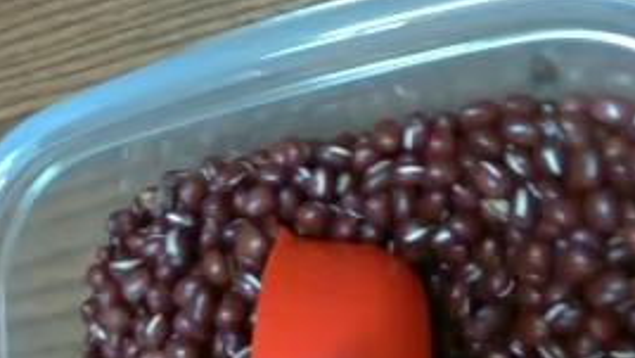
Query: whats closer to the camera the spot at <330, 20> or the spot at <273, 17>
Result: spot at <330, 20>
Query: i need the depth for the spot at <512, 77>
(Unit: mm) Roughly is fine. Number only.
Result: 140
Query: The spot at <562, 72> and the spot at <24, 318>: which one is nearer to the camera?
Result: spot at <562, 72>
